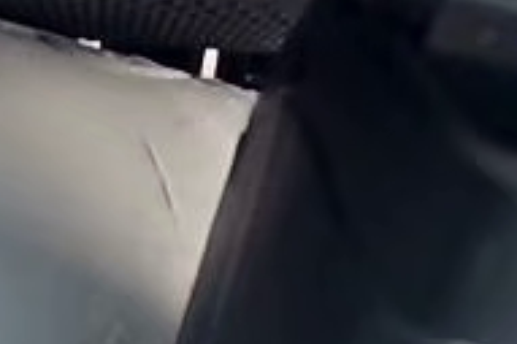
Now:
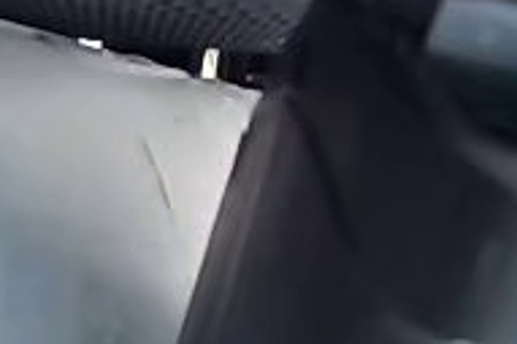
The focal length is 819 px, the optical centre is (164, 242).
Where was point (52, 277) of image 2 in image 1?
moved
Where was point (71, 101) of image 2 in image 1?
moved
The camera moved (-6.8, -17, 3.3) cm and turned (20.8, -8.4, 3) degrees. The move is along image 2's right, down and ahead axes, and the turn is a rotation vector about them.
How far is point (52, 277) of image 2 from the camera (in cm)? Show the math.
Same point in image 1: it moved, so can't triangulate
Estimated depth ≈ 8.0 cm
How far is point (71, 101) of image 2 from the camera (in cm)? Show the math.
Same point in image 1: it moved, so can't triangulate
Estimated depth ≈ 8.7 cm
